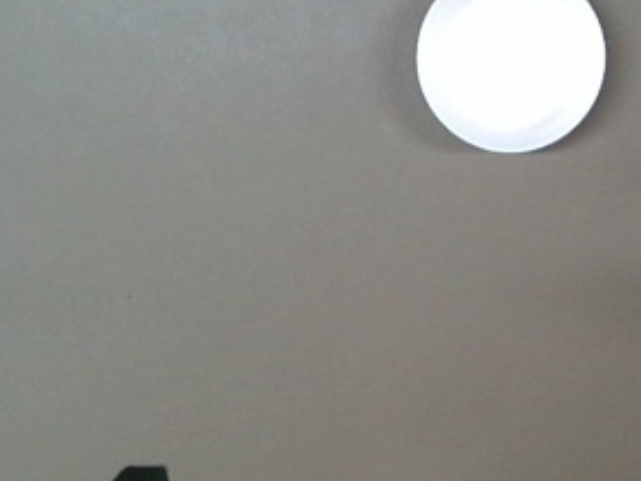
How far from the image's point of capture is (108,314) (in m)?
0.666

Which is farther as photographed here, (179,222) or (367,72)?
(179,222)

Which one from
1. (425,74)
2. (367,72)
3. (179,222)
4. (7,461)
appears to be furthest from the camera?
(7,461)

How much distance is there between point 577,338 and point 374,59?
0.794 ft

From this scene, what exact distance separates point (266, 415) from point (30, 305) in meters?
0.189

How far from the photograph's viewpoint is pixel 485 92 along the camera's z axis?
57.5 centimetres

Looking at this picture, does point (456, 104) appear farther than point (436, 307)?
No

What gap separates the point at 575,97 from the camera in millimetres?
551

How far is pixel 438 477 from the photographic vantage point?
2.085 ft

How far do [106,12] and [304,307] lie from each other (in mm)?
247

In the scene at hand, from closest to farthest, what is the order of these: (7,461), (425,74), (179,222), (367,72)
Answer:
(425,74) → (367,72) → (179,222) → (7,461)

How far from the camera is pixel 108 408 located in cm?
68.0

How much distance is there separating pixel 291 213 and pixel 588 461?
10.94 inches

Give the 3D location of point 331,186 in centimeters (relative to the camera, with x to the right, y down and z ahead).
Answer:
(0.9, -3.8, 61.5)

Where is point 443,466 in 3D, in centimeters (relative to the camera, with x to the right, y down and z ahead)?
(9.0, 16.4, 63.3)

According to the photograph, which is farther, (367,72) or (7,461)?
(7,461)

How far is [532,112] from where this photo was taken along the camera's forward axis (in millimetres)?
568

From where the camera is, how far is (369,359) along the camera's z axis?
2.071 ft

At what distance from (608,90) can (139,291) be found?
0.363 meters

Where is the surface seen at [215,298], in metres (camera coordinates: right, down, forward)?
(-0.072, 0.041, 0.647)

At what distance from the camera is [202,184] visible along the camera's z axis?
634 millimetres

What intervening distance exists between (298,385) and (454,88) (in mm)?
242

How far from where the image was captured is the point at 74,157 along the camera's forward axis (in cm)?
65.0
